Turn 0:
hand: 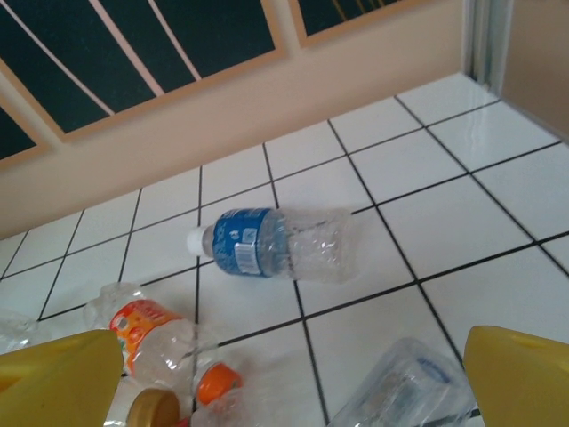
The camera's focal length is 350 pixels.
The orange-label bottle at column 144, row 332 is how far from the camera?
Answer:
26.8 centimetres
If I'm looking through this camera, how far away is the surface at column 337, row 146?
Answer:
45.5 centimetres
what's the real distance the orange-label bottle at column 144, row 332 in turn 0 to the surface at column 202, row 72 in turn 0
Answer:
33.4 centimetres
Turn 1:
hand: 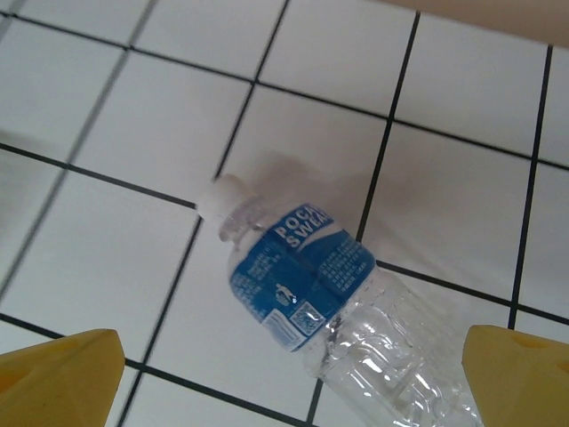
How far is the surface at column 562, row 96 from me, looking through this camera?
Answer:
24.7 centimetres
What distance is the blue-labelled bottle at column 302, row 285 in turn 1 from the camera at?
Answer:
15.1 centimetres
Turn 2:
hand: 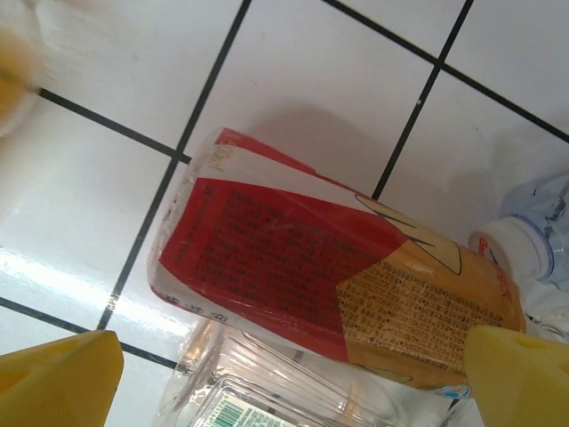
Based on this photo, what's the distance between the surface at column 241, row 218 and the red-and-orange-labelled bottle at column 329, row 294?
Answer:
3.8 centimetres
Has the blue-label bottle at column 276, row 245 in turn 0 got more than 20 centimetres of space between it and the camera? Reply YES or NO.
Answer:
YES
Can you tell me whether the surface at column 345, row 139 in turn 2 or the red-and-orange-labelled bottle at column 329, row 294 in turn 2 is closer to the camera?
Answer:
the red-and-orange-labelled bottle at column 329, row 294 in turn 2
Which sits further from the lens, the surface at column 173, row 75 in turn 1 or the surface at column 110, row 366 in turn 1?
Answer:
the surface at column 173, row 75 in turn 1
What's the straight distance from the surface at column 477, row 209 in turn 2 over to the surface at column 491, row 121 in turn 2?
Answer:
4.8 centimetres
